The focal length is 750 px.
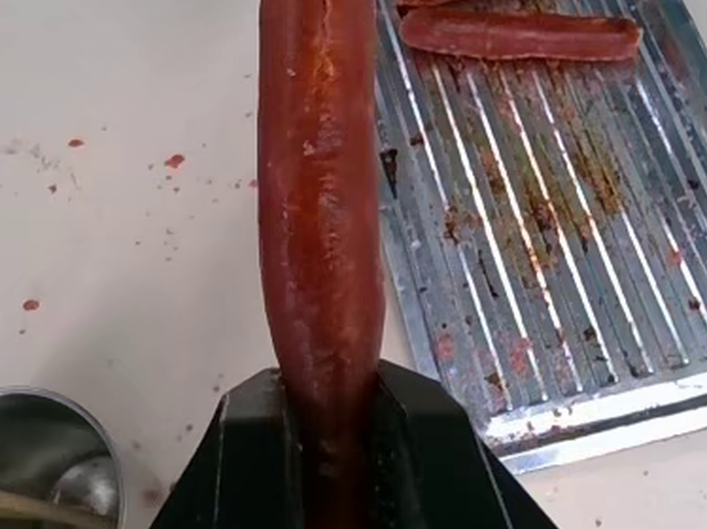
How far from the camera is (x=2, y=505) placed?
0.213m

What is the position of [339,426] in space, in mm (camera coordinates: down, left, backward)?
(19, 2, -86)

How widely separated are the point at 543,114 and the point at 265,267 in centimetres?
23.7

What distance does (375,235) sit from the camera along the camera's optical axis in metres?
0.092

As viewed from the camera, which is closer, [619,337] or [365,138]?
[365,138]

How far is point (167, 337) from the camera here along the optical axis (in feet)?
0.942

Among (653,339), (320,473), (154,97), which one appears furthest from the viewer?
(154,97)

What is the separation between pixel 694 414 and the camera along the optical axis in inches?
10.08

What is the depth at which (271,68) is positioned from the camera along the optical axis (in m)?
0.096

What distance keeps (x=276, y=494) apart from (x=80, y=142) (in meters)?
0.291

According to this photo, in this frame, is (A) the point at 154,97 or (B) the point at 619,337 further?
(A) the point at 154,97

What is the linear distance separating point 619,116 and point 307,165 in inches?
9.55

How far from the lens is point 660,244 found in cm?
28.3

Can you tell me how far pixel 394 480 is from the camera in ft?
0.251

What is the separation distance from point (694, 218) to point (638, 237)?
0.021 m

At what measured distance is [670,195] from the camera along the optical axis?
289mm

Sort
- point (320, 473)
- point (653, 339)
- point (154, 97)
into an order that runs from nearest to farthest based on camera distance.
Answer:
point (320, 473) → point (653, 339) → point (154, 97)

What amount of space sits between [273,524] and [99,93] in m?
0.307

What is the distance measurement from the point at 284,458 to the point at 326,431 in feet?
0.051

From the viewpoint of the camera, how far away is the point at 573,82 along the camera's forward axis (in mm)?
309

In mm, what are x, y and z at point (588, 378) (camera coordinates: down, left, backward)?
(40, -82, -266)

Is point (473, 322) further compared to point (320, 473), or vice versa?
point (473, 322)

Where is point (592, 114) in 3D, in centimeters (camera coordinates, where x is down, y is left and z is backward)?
(-5.8, -9.2, -30.4)
